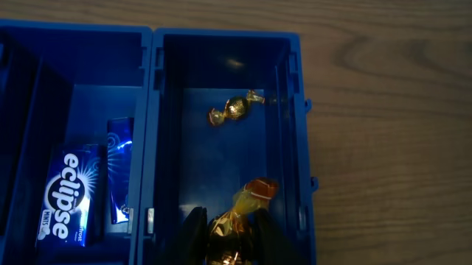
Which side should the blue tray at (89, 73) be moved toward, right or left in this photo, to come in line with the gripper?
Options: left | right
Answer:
right
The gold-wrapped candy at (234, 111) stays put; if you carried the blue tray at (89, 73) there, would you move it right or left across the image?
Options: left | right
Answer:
right
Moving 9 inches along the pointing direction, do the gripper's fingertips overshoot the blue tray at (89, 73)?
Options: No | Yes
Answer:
Yes
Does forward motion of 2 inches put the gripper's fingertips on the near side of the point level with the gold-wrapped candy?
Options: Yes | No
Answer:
Yes
